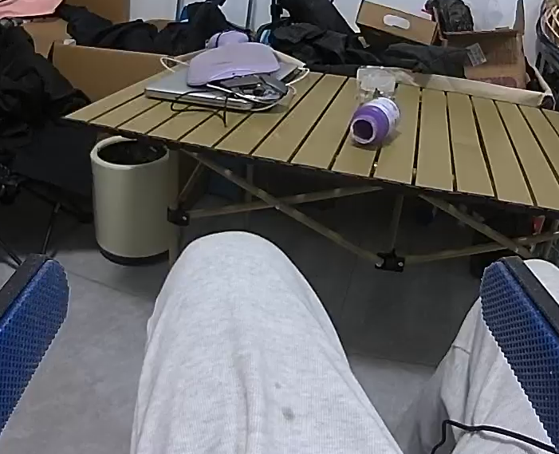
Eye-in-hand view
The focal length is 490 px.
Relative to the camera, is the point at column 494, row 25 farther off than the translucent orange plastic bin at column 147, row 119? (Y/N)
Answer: can't see any translucent orange plastic bin
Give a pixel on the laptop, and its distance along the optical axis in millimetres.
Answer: column 206, row 96, 850 mm
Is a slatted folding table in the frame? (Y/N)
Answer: Y
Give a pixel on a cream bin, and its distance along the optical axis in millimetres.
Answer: column 131, row 199, 1117 mm
